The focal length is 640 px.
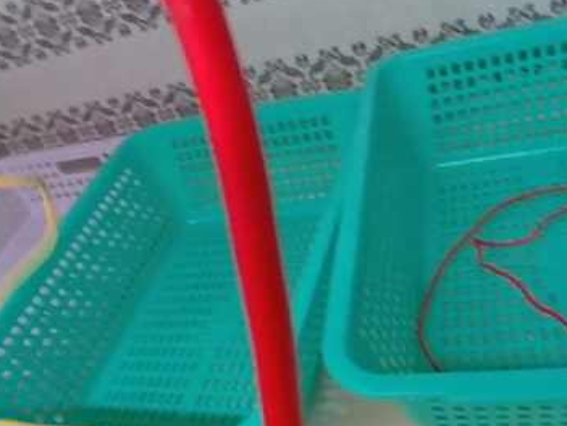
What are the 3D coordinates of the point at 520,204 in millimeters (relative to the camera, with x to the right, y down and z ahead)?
(191, -6, 518)

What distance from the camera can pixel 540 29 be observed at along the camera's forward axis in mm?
518

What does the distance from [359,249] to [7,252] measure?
1.753 ft

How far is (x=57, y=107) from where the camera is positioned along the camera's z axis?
0.775m

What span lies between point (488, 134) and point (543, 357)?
22.9 cm

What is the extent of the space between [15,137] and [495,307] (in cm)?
64.8

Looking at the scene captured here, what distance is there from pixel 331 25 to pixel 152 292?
308mm

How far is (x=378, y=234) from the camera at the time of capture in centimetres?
42.2

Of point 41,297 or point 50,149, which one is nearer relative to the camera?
point 41,297

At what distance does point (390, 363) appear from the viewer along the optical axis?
0.373 m

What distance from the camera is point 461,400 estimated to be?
28.3cm

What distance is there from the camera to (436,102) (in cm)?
56.3

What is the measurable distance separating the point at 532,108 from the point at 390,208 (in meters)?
0.181

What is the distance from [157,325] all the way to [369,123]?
0.828 ft

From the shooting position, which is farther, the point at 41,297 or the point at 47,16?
the point at 47,16

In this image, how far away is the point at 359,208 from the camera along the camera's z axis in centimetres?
40.7

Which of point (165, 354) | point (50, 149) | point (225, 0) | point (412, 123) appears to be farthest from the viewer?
point (50, 149)

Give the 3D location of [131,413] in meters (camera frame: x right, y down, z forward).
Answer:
(-0.119, 0.157, 0.482)

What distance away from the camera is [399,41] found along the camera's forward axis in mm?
616

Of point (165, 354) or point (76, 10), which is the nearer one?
point (165, 354)

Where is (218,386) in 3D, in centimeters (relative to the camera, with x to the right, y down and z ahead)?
(-5.0, 13.3, 47.7)

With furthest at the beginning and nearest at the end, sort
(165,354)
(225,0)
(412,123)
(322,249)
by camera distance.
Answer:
(225,0), (412,123), (165,354), (322,249)

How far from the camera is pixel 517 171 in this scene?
54.9 cm
